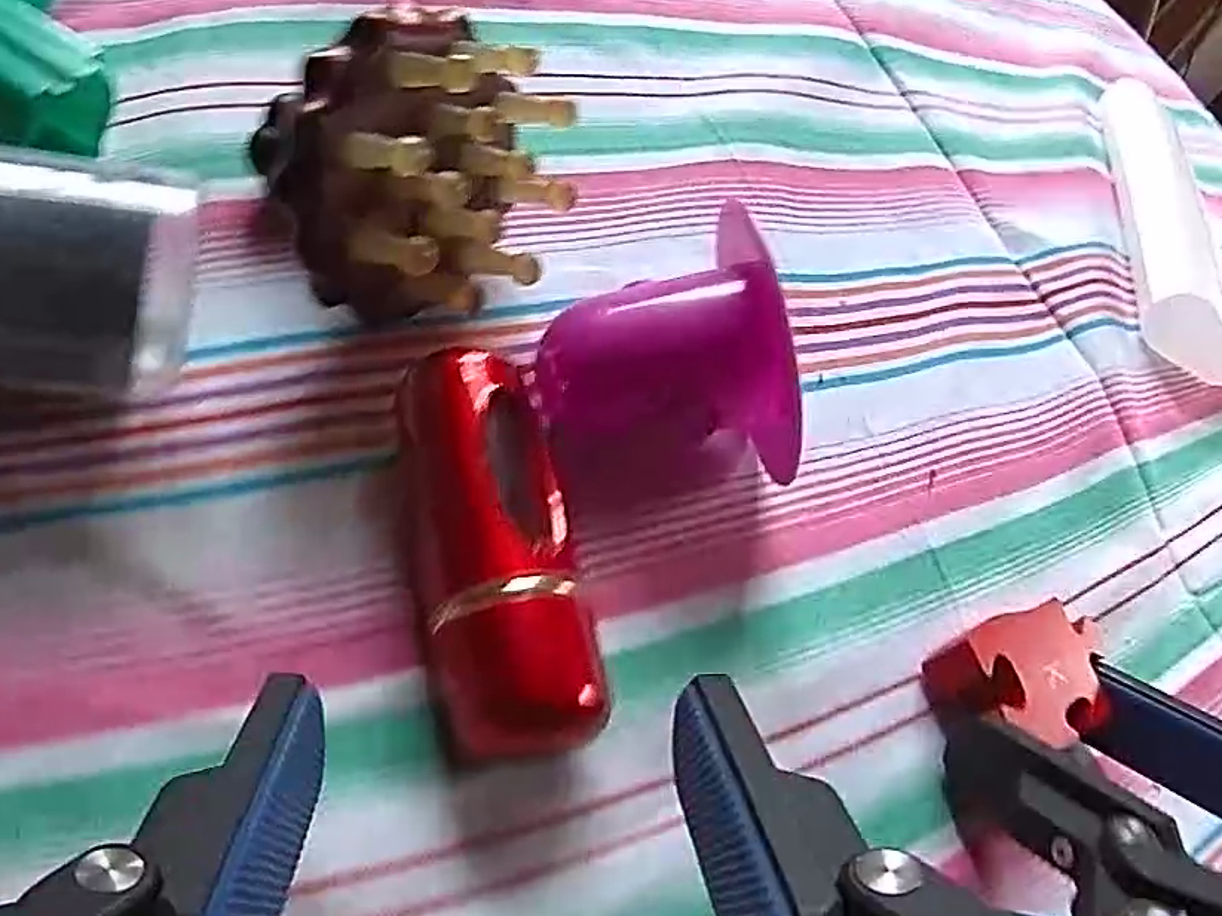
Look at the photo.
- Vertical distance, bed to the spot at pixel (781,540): 0.000 metres
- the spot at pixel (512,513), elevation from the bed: 0.020 metres
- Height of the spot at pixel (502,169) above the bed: 0.033 metres
